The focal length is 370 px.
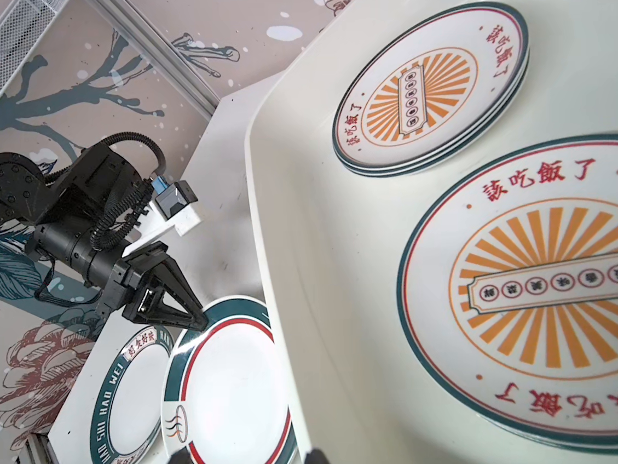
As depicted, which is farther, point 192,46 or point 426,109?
point 192,46

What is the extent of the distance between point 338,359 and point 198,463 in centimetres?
18.9

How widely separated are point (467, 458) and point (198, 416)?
10.26 inches

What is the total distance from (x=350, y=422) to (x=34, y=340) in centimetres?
64.0

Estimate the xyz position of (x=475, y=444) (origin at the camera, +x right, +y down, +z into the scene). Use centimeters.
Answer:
(9.8, 12.1, 23.6)

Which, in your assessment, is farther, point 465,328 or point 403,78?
point 403,78

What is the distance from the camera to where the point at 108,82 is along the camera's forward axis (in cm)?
68.7

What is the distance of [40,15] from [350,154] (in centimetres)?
55.4

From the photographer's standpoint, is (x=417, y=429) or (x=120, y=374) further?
(x=120, y=374)

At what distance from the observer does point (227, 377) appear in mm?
378

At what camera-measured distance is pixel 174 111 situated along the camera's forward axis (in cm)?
79.1

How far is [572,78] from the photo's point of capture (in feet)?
1.075

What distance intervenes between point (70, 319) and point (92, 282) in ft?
1.262

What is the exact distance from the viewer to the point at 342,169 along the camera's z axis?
1.427 ft

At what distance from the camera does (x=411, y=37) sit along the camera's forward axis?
1.428ft

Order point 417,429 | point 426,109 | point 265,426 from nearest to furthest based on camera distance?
point 417,429
point 265,426
point 426,109

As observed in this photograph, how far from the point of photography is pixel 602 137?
0.273 m

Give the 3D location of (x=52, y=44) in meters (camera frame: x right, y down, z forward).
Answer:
(-0.460, -0.315, 0.613)

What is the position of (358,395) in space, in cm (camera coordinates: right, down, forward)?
(3.4, 11.0, 26.8)

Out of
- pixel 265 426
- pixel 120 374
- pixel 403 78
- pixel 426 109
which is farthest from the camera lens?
pixel 120 374

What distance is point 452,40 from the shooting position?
0.405 m

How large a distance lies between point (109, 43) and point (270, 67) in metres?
0.320

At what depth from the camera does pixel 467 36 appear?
1.289 ft
